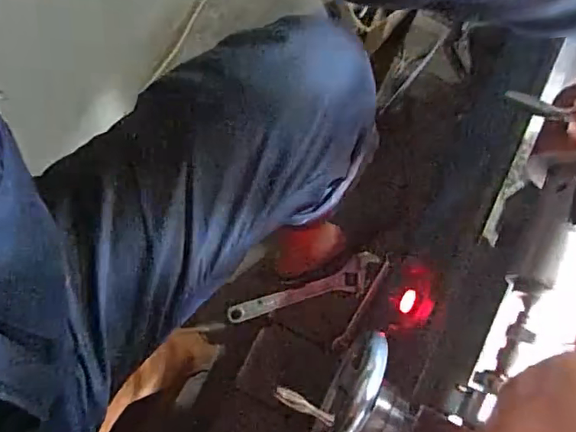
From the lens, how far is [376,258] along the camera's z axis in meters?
0.96

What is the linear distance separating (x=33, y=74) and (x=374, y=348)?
57.0cm

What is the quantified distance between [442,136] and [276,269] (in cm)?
43.2

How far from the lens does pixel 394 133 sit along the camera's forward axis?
108.2 centimetres

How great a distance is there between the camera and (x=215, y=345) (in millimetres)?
1037

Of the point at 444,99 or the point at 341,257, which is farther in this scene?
the point at 444,99

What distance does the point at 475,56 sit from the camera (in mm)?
1045

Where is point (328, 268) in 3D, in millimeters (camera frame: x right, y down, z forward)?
(74, 96, 953)

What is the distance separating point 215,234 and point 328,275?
0.51 metres

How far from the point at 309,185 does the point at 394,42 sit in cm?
74.3

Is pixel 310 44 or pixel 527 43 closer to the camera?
pixel 310 44

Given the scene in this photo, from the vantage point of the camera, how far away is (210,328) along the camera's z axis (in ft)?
3.39

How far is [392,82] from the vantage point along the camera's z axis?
3.504 ft

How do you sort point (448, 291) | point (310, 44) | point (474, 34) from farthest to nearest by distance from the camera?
point (474, 34) > point (448, 291) > point (310, 44)

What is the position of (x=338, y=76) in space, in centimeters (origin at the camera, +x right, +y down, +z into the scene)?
(4.3, -12.0, 44.6)

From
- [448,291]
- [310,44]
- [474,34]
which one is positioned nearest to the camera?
[310,44]

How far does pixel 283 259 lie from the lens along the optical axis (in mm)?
968

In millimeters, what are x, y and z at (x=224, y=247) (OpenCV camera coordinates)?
(-59, 30, 484)

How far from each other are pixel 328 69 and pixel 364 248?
0.56 m

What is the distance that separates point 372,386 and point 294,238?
53.3 cm

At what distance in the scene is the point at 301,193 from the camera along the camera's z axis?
1.608ft

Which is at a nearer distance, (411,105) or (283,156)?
(283,156)

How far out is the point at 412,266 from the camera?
0.94 meters
